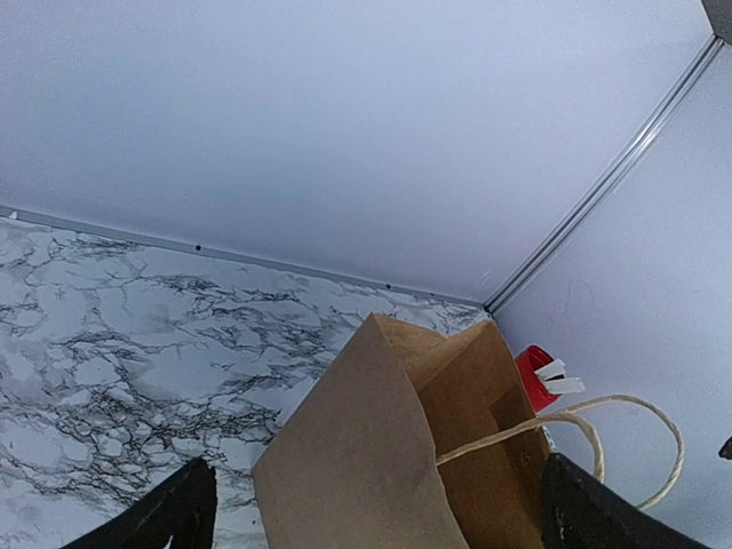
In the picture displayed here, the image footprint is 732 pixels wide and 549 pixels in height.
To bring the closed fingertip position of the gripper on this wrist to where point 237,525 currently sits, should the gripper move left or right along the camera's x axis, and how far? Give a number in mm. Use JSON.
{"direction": "left", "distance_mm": 150}

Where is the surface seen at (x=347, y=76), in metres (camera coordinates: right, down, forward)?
(-0.037, -0.295, 0.500)

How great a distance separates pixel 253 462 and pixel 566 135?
0.785 meters

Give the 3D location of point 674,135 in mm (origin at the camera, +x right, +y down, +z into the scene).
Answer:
(685, -333, 650)

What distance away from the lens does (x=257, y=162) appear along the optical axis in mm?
562

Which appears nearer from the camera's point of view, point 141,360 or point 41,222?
point 141,360

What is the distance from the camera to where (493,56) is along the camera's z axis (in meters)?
0.523

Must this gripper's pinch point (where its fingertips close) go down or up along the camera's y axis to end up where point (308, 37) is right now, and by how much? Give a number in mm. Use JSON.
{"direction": "up", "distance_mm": 381}

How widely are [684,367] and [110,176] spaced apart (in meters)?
1.088

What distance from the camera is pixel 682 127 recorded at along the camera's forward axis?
0.632m

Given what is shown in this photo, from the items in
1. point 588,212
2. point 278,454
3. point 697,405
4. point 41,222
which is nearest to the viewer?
point 278,454

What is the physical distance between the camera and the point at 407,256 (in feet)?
2.670

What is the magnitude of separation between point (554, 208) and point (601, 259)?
0.163 m

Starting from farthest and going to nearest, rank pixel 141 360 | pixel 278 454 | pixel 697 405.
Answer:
1. pixel 697 405
2. pixel 141 360
3. pixel 278 454

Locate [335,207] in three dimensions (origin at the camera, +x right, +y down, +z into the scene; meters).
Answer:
(-0.065, -0.131, 0.670)

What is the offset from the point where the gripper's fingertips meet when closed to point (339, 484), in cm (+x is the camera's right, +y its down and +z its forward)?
(-2.4, 8.2, 14.1)

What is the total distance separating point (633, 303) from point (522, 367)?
1.129 feet

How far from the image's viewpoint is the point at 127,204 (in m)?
0.534

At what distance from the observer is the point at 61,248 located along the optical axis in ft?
1.481

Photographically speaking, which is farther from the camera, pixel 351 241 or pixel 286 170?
pixel 351 241

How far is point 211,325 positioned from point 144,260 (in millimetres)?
157

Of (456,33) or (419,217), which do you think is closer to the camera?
(456,33)

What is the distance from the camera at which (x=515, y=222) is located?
0.825 metres

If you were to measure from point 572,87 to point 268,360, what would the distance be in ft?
2.325

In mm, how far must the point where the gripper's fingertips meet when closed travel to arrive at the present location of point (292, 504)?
258

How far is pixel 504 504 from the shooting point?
231 mm

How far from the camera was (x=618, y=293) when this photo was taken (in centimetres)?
74.8
